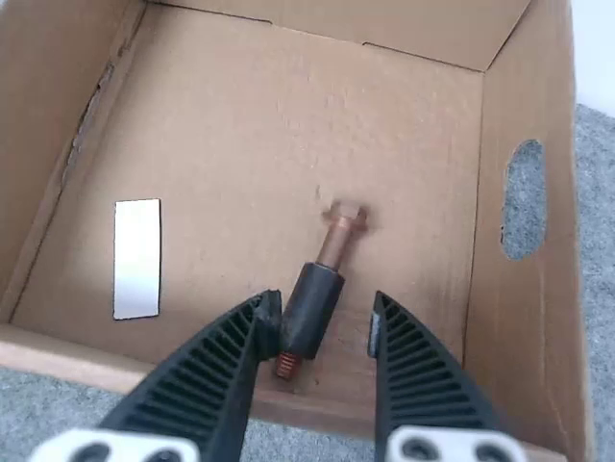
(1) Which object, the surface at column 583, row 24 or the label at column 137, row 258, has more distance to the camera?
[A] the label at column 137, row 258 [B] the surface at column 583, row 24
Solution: [B]
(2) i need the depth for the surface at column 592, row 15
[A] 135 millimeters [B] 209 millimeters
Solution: [B]
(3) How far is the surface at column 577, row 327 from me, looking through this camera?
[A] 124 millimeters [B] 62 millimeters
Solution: [A]
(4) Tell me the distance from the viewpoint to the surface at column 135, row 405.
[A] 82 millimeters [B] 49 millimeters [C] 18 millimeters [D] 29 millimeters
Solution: [A]
